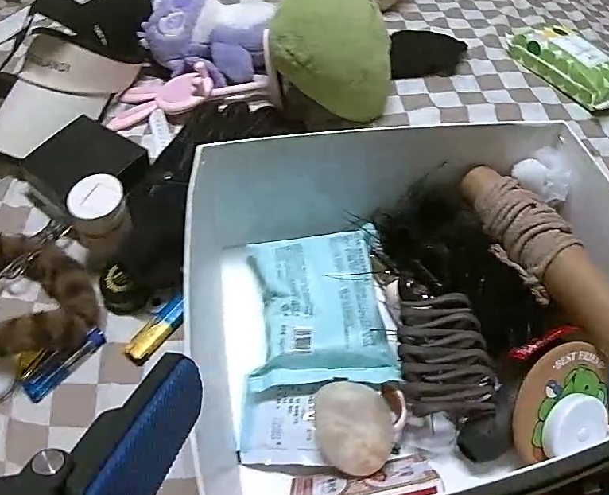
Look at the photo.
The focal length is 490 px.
Prompt: Where along the depth axis is point 389,445, counting from the camera in meters? Leave out the unit.
Response: 0.282

Prompt: So how far away from us is the white box at 215,181 in this picture in meters? Leave out the unit. If it isn't there, say 'can't see it'.
Response: 0.380

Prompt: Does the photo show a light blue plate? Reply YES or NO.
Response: NO.

Prompt: Say whether the stone is located less than 0.2m from the camera that shot this. Reply YES or NO. If it isn't there, say 'can't see it'.
Response: NO.

